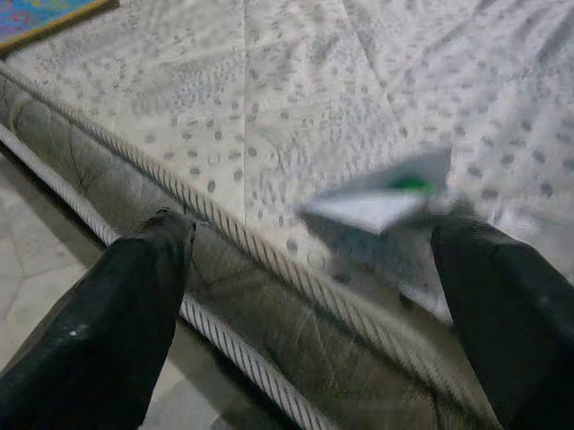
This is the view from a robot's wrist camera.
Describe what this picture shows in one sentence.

Two dark gripper fingers are over the corded edge of a mattress covered with a pale, spotted fabric, with a blurry white and grey object with a bit of green lying on it and a tiled floor below.

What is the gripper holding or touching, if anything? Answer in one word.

Nothing

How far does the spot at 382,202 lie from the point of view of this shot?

5 inches.

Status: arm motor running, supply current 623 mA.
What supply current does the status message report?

623 mA

